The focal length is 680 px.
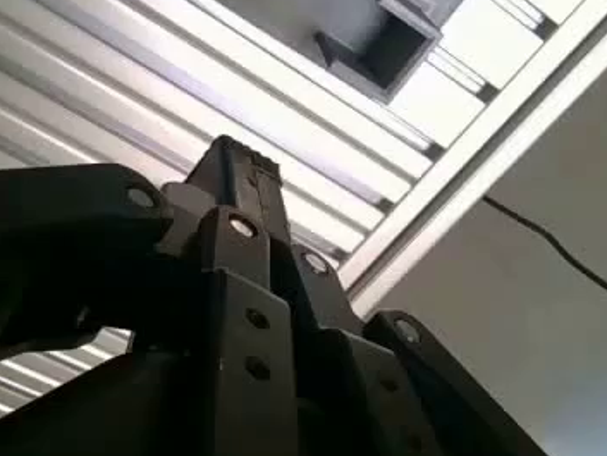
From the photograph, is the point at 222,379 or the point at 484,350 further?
the point at 484,350

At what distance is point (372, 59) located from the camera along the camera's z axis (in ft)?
1.050

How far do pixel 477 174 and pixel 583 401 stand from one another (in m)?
1.423

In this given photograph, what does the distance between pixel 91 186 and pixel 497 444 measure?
0.070 m

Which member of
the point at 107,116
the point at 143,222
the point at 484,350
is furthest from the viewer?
the point at 484,350

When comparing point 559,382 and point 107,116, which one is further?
point 559,382

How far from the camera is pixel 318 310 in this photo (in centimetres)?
11.0

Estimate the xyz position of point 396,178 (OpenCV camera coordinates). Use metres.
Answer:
(0.049, -0.027, 0.377)

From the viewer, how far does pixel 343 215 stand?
0.386 meters

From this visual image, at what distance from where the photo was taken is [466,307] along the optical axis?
1489 mm

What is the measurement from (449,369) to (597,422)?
1.705m

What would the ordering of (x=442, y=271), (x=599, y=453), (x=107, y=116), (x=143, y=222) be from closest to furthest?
(x=143, y=222)
(x=107, y=116)
(x=442, y=271)
(x=599, y=453)

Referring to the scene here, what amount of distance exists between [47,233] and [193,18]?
0.802 feet

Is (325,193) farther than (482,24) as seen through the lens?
Yes

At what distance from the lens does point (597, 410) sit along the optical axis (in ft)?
5.378

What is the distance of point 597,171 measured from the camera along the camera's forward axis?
4.464ft

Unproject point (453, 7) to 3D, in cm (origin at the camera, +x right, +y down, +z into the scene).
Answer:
(6.8, -10.2, 32.1)

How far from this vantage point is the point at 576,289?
1.492m

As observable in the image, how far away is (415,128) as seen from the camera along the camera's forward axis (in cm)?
36.2

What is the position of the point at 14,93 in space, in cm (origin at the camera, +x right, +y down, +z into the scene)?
(-14.3, -6.6, 31.9)

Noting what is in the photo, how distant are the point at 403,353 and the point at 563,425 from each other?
5.510ft

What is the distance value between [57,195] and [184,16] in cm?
23.7

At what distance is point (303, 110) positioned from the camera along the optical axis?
0.346 metres
